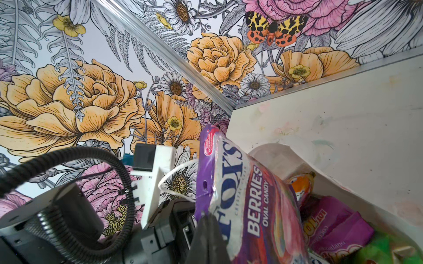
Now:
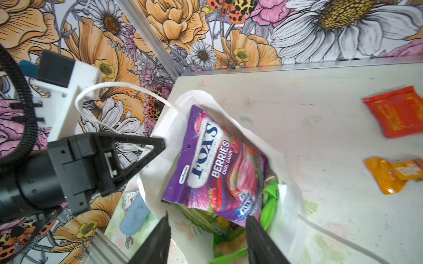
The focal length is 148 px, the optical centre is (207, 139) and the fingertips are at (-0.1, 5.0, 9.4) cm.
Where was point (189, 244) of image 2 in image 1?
out of view
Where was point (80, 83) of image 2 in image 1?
[160, 164]
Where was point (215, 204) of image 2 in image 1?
out of view
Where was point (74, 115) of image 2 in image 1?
[157, 193]
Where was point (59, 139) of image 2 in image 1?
[148, 221]
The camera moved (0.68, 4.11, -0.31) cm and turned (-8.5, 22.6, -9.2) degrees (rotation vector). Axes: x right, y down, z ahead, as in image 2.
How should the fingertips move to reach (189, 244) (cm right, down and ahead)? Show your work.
In image 1: out of view, so can't triangulate
Depth ≈ 20.7 cm
Right of the camera ≈ -2.5 cm
Down from the camera ≈ 13.7 cm
From the fingertips = (right, down, depth) − fingertips = (-2.5, 13.7, 20.7) − (-0.1, 5.0, 9.4) = (-2.4, 8.7, 11.3) cm
Would the fingertips close on that exact spot? no
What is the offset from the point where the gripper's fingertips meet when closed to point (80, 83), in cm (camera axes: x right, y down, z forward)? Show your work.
In image 1: (160, 164)
Lens distortion: small, but non-square pixels can throw off triangulation
Depth ≈ 15.2 cm
Right of the camera ≈ -13.0 cm
Down from the camera ≈ -5.5 cm
From the fingertips = (right, down, depth) − fingertips = (-13.0, -5.5, 15.2) − (-0.1, 5.0, 9.4) = (-12.9, -10.5, 5.8) cm
Would the fingertips close on that exact spot? no
